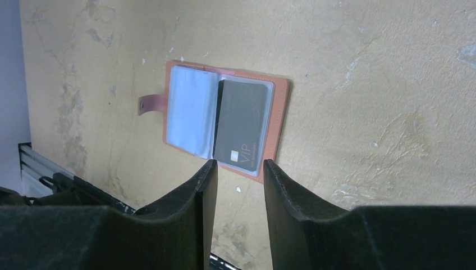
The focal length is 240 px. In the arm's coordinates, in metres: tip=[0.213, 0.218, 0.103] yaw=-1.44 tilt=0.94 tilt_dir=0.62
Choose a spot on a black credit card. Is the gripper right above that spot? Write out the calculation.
Black credit card: at (242, 107)
Where the gripper would land: (294, 146)
Offset right in the image: about -0.052 m
Offset up in the image: about 0.037 m
Image right, in the arm's axes = (cos(yaw), sin(yaw)) = (cos(-1.44), sin(-1.44)) = (0.130, -0.991)
Image up, in the arm's axes = (-sin(yaw), cos(yaw)) = (0.991, 0.130)
Move = offset right * image right + offset up * image up = -0.052 * (0.130, -0.991) + 0.037 * (0.991, 0.130) = (0.030, 0.056) m
Goal = tip + move = (0.213, 0.218) + (0.030, 0.056) = (0.243, 0.274) m
Distance to move = sqrt(0.030^2 + 0.056^2) = 0.064 m
Lined up (within 0.02 m)? 0.064 >= 0.02, so no
